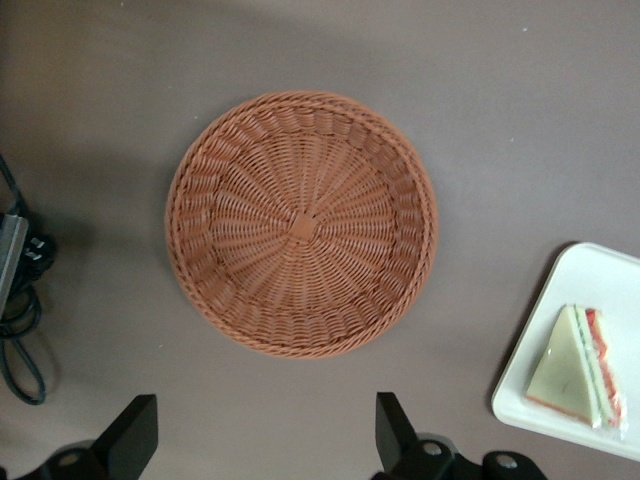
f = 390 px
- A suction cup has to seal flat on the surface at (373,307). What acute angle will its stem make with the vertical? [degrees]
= 56
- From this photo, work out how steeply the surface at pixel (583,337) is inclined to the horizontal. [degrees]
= 50
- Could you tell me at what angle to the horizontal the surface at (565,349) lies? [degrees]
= 77
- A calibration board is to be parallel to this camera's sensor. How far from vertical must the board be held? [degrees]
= 78
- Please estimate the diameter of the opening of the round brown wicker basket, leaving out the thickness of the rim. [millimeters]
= 274
